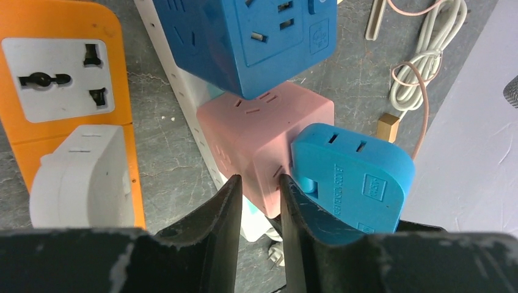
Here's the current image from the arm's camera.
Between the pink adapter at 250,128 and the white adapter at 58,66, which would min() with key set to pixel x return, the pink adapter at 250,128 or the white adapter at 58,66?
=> the white adapter
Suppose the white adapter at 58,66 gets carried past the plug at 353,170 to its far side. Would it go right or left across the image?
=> right
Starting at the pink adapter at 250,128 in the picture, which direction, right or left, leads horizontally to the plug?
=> right
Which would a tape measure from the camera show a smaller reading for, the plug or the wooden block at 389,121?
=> the plug
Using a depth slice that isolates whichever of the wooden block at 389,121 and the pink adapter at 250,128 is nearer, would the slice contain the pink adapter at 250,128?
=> yes
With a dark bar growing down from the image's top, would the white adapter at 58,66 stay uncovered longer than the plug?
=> no
